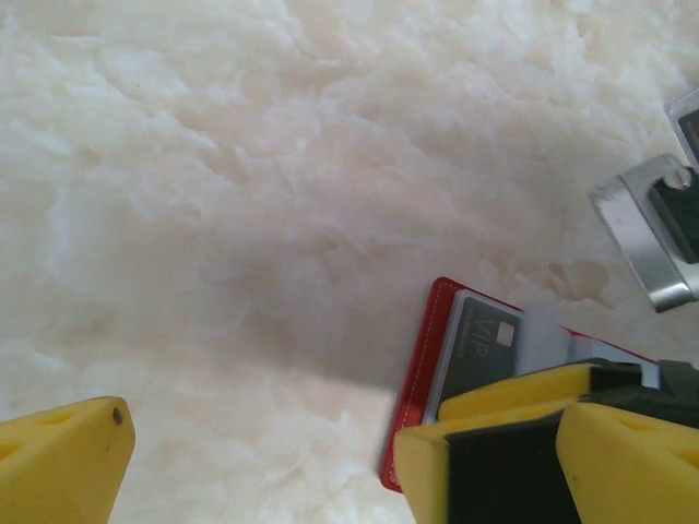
(1) If the end effector travels 4 cm straight along where it's pointed, does it stop short of the dark credit card located at 486,345?
1: Yes
2: No
Solution: 1
(2) lateral offset of the dark credit card located at 486,345 from the gripper fingers?
1: right 7.0 cm
2: left 7.0 cm
Solution: 1
